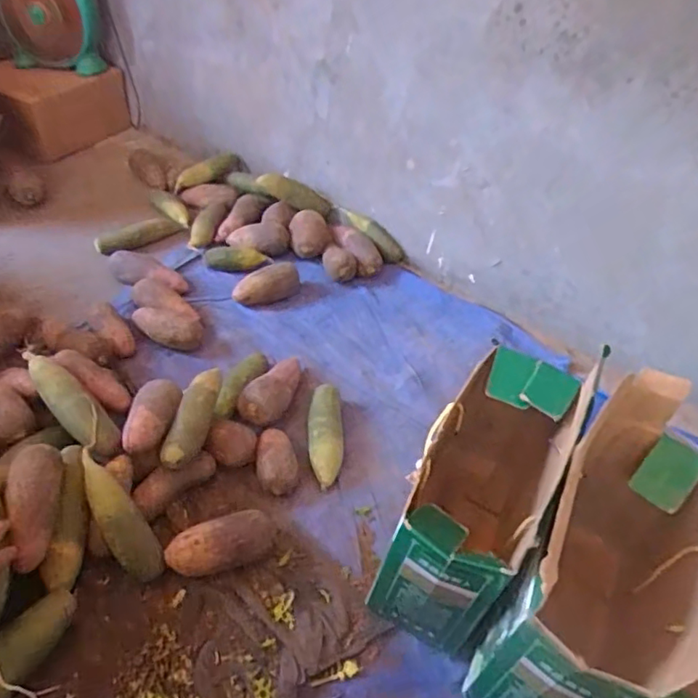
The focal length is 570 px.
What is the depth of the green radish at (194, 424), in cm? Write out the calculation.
Edge pixels: (213, 368), (173, 469)
Actual span ≈ 18.1 cm
Span in the image = √((213 − 173)² + (469 − 368)²) = 109 px
Depth = focal length × actual span / span in the image = 570 × 18.1 / 109 = 94.7 cm
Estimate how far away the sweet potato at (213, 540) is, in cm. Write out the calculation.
Edge pixels: (165, 562), (276, 528)
Actual span ≈ 17.3 cm
Span in the image = √((276 − 165)² + (562 − 528)²) = 116 px
Depth = focal length × actual span / span in the image = 570 × 17.3 / 116 = 85.0 cm
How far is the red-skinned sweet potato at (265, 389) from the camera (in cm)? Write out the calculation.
Edge pixels: (241, 419), (299, 362)
Actual span ≈ 15.4 cm
Span in the image = √((299 − 241)² + (419 − 362)²) = 81 px
Depth = focal length × actual span / span in the image = 570 × 15.4 / 81 = 108.4 cm
